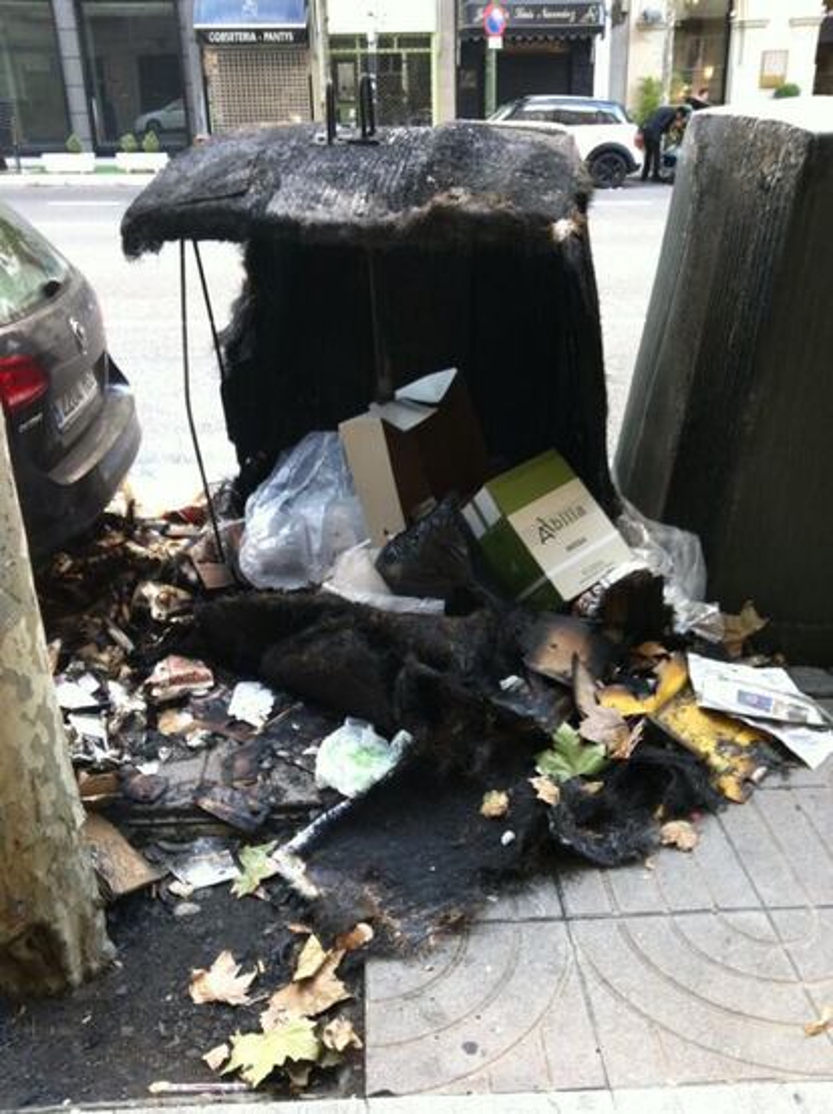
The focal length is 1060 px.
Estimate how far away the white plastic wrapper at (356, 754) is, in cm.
307.4
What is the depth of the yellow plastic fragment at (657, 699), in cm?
324.2
